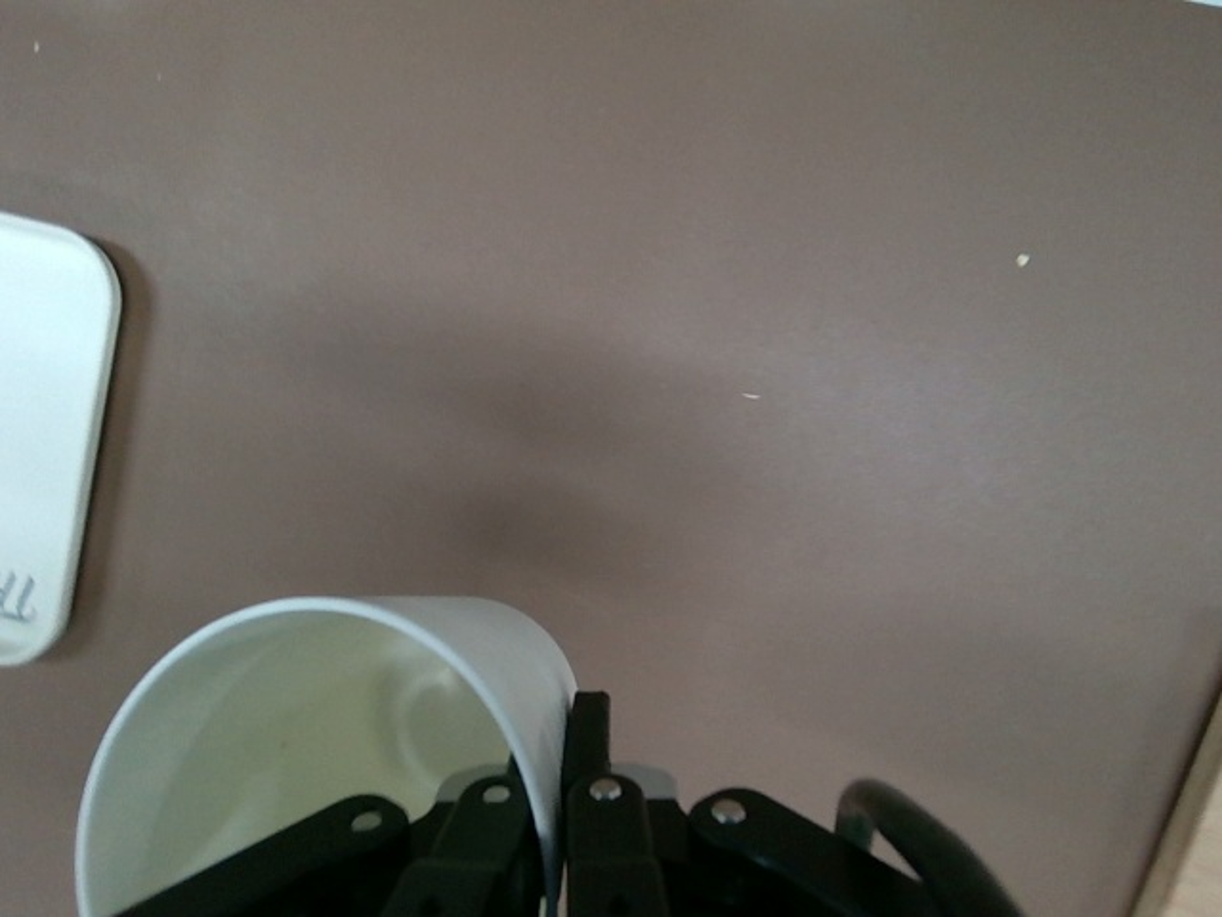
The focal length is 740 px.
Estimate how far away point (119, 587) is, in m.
0.372
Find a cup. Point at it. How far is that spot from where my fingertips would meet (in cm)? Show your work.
Where the fingertips would meet: pixel (566, 730), depth ≈ 16.4 cm
Cup: pixel (298, 705), depth ≈ 16.9 cm
Ahead = object depth - fingertip depth = 16.9 - 16.4 = 0.5 cm
Right of the fingertips ≈ -6.2 cm
Down from the fingertips ≈ -0.4 cm
Distance = √(ahead² + right² + down²) = √(0.5² + (-6.2)² + (-0.4)²) = 6.2 cm
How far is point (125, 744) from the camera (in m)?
0.125
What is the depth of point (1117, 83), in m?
0.302
